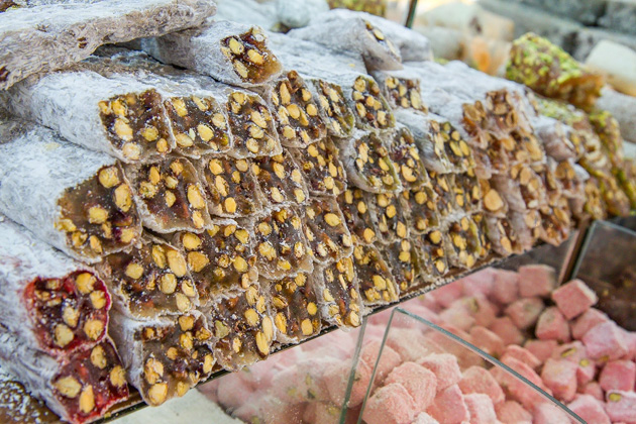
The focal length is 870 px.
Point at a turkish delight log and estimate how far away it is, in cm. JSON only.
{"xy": [219, 53], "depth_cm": 50.5}
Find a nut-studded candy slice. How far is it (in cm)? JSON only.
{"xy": [165, 353], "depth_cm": 44.5}
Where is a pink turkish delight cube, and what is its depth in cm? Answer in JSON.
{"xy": [415, 383], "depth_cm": 55.7}
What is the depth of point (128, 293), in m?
0.439
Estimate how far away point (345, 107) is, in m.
0.567
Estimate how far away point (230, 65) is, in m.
0.501
